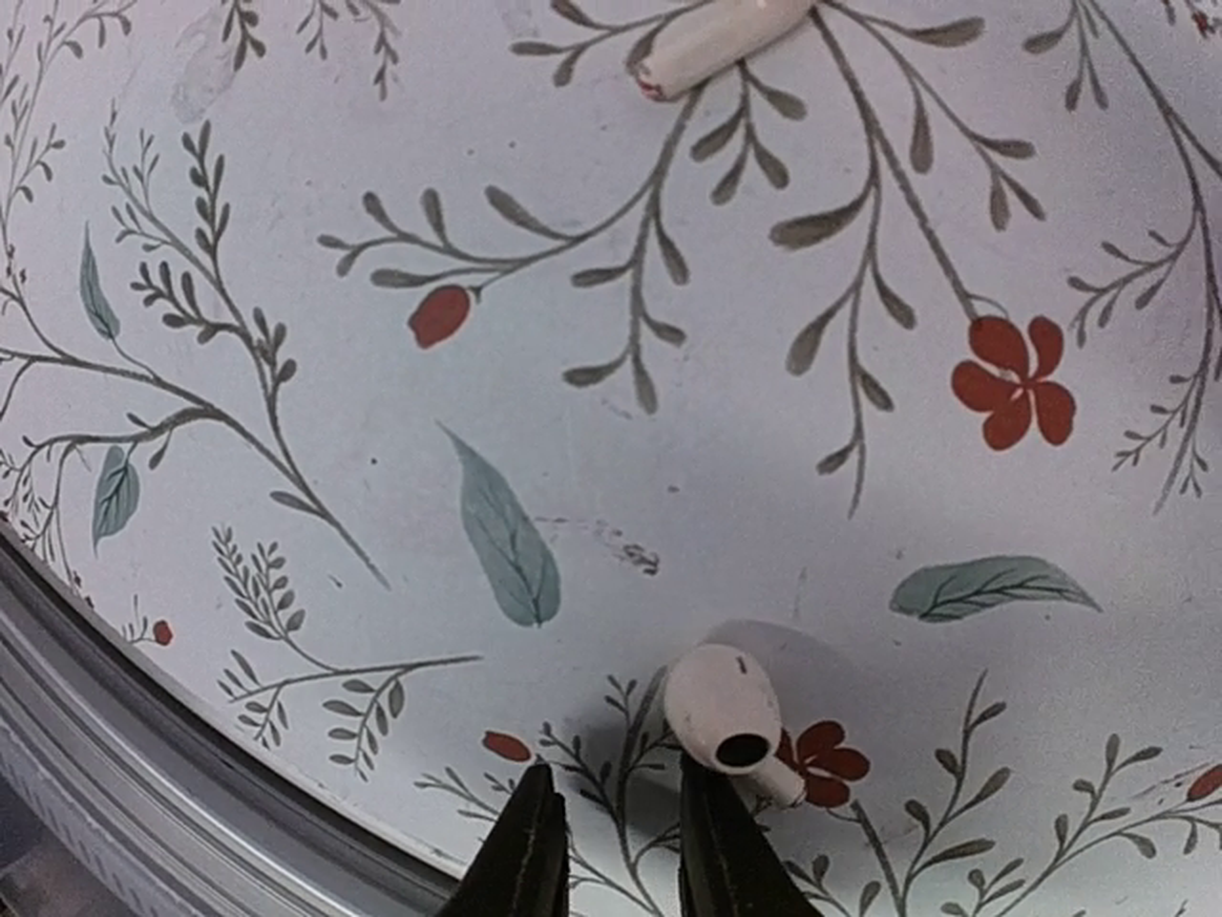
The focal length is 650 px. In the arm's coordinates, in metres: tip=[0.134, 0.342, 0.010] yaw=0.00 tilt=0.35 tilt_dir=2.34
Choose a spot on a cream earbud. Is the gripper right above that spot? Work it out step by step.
Cream earbud: pixel (718, 698)
Spot straight below the gripper: (626, 776)
Offset right in the picture ≈ 0.014 m
Offset up in the picture ≈ 0.021 m
Picture right, in the arm's axes = (cos(yaw), sin(yaw)) = (cos(0.00), sin(0.00)) = (1.000, 0.000)
Picture up, in the arm's axes = (-sin(yaw), cos(yaw)) = (0.000, 1.000)
Move = offset right × picture right + offset up × picture up = 0.014 × (1.000, 0.000) + 0.021 × (0.000, 1.000) = (0.014, 0.021) m
Target = tip + move = (0.134, 0.342) + (0.014, 0.021) = (0.148, 0.363) m
Distance to move = √(0.014² + 0.021²) = 0.025 m
Lined up (within 0.02 m)? 0.025 ≥ 0.02, so no
